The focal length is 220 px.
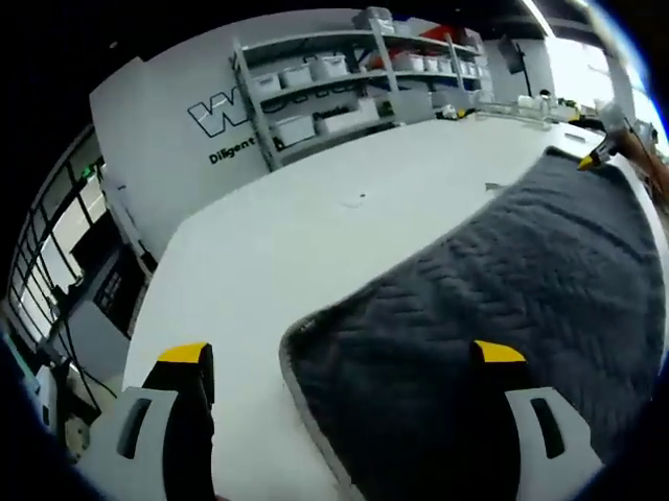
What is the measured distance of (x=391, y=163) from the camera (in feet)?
1.611

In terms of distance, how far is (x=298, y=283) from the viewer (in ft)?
0.773

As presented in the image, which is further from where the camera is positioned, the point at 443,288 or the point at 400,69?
the point at 400,69

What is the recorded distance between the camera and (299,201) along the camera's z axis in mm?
438

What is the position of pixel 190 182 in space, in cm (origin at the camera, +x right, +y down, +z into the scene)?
(-159.6, -72.6, 191.2)

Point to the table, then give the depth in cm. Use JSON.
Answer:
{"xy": [314, 218], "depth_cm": 35.5}

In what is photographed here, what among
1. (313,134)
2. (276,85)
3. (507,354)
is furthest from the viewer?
(313,134)

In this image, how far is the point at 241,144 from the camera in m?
2.073

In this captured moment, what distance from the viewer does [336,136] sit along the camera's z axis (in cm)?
203.8

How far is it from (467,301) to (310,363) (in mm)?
127

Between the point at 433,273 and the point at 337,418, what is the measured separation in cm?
13.9

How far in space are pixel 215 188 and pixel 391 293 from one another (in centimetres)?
249.7

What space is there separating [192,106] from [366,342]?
2663 millimetres

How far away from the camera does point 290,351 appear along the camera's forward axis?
139mm

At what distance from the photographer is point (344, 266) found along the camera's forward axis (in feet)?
0.778

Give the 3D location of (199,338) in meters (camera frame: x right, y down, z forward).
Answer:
(-0.160, 0.102, 0.201)

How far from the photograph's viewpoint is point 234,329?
0.665 ft

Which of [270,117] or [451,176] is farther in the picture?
[270,117]
